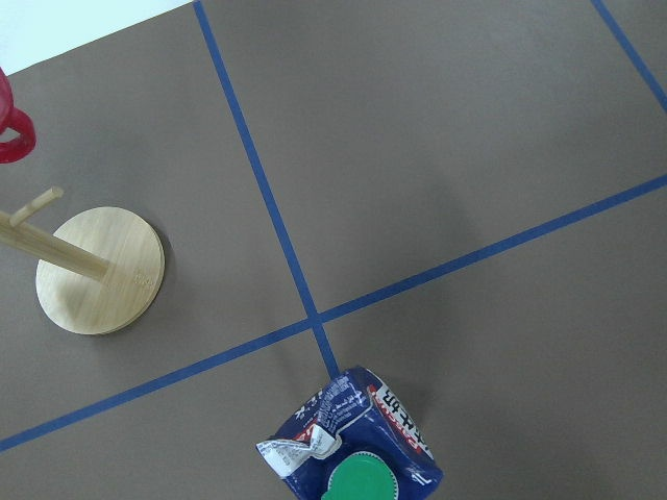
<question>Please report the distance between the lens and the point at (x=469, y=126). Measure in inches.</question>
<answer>19.1 inches</answer>
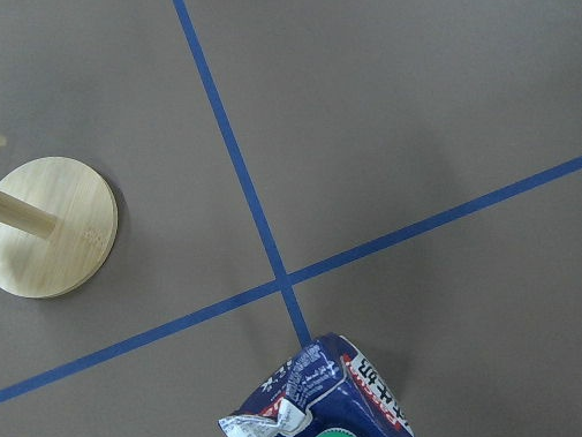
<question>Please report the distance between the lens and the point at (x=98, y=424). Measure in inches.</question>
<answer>17.4 inches</answer>
